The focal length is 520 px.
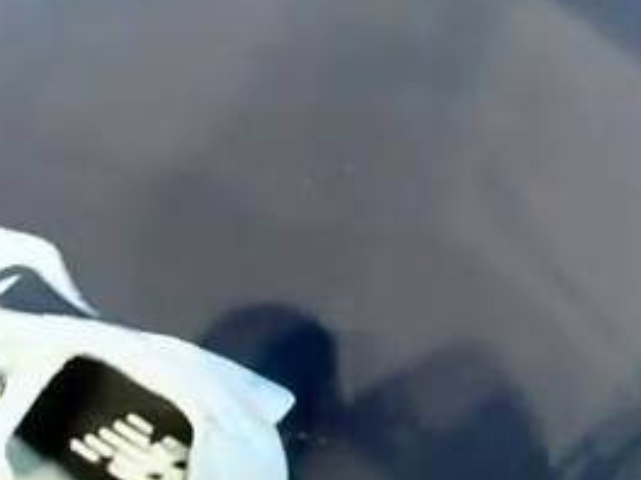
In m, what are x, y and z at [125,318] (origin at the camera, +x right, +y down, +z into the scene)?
(-0.103, 0.039, 0.253)

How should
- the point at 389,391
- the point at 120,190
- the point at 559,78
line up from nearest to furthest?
the point at 389,391 → the point at 120,190 → the point at 559,78

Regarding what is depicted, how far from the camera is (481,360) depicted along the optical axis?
251 mm

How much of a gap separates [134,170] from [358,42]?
0.15 metres

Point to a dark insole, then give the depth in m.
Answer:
[108, 435], 0.197 m

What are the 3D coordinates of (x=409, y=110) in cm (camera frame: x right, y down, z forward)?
(5.0, -7.6, 29.0)

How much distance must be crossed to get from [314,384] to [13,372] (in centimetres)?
14.3

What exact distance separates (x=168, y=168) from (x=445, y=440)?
0.21 meters

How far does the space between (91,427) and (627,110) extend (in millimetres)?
369

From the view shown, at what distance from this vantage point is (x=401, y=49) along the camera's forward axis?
0.30 meters

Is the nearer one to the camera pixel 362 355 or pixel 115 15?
pixel 362 355

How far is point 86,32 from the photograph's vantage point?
305 mm

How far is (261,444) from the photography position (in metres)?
0.16

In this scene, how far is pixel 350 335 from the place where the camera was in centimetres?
25.3

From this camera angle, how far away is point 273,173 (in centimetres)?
27.7

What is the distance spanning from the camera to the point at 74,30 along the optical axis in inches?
12.07

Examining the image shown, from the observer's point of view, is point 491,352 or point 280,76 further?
point 280,76

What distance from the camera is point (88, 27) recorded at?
307 millimetres
